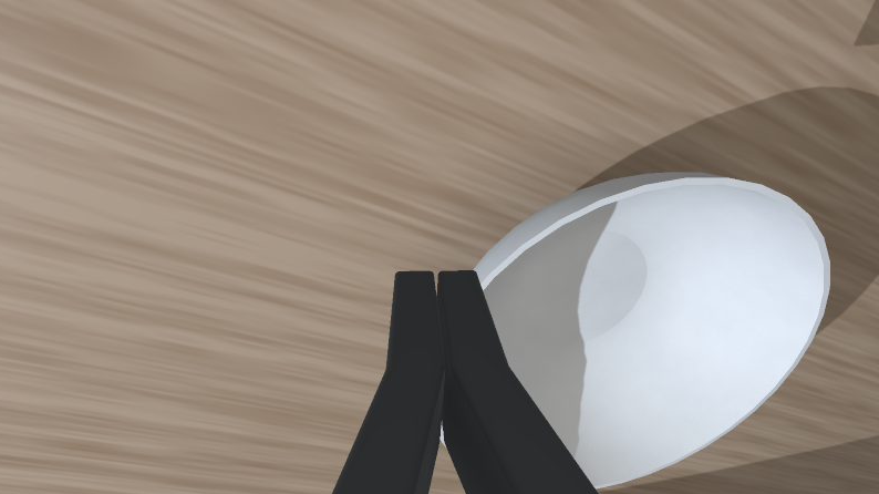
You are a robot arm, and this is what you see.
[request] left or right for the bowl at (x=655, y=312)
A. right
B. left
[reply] A.
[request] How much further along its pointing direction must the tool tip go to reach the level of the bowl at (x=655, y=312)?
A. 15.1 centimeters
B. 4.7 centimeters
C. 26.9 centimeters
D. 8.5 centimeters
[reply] A.
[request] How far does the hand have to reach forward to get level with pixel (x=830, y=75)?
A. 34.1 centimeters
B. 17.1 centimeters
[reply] B.
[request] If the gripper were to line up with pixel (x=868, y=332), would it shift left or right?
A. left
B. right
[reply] B.
